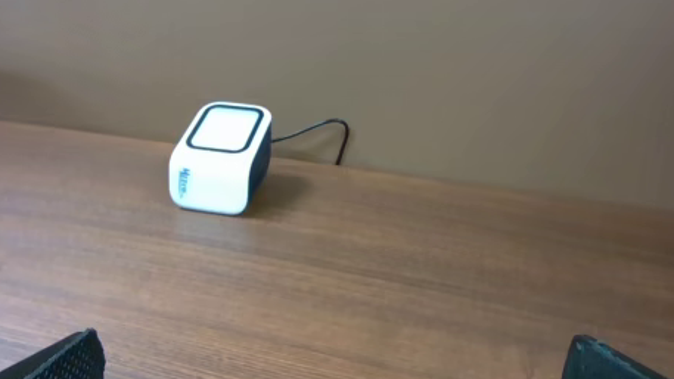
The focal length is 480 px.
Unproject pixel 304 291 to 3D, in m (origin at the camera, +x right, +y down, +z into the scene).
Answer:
(-0.027, 0.086, 0.404)

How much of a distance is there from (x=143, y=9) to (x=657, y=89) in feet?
2.03

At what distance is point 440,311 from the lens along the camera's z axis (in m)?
0.39

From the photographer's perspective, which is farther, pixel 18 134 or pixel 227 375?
pixel 18 134

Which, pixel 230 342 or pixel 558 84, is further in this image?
pixel 558 84

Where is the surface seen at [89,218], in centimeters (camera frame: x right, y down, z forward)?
(-25.4, 3.0, 48.8)

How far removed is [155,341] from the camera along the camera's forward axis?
34.5 cm

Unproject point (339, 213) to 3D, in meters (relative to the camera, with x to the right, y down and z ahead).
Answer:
(0.003, 0.026, 0.527)

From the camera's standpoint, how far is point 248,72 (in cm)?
61.7

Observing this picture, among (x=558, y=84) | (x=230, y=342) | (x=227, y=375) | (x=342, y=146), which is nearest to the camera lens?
(x=227, y=375)

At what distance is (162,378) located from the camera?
316 mm

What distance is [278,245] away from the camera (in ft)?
1.52

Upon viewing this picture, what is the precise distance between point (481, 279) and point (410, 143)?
0.23 metres

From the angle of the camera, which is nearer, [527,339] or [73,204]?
[527,339]

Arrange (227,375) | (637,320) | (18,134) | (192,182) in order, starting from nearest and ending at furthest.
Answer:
(227,375)
(637,320)
(192,182)
(18,134)

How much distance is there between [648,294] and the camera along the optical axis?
42.5cm

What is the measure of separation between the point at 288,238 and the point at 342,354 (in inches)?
6.24

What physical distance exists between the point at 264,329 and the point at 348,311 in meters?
0.07

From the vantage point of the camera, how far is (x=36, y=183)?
0.55 metres

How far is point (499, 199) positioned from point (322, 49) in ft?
0.92

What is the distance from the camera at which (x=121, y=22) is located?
0.62 m

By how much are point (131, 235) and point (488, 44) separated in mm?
433

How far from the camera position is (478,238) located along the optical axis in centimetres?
49.4
